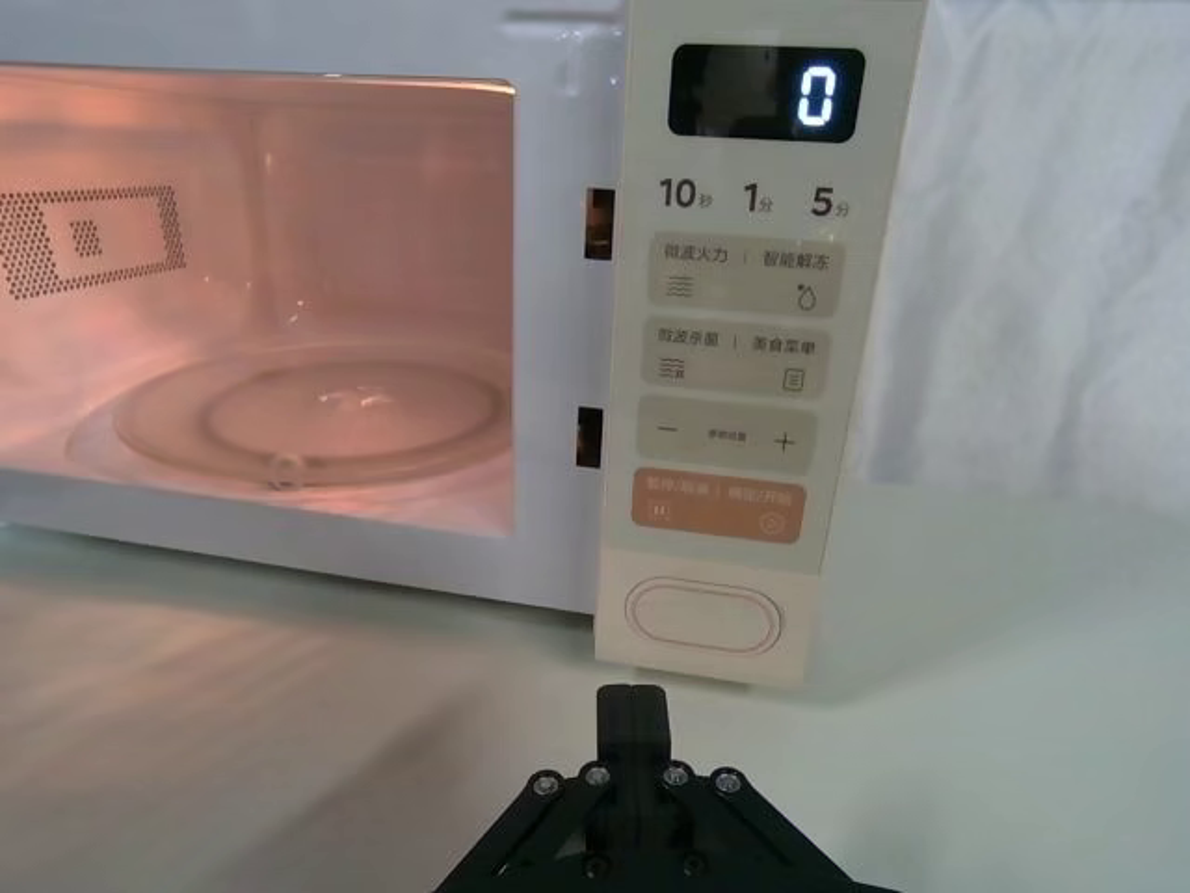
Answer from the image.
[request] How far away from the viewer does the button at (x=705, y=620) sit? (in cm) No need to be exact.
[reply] approx. 27 cm
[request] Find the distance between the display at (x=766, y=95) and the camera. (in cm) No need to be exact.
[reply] approx. 20 cm
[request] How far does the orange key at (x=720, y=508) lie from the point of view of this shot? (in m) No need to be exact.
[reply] approx. 0.25 m
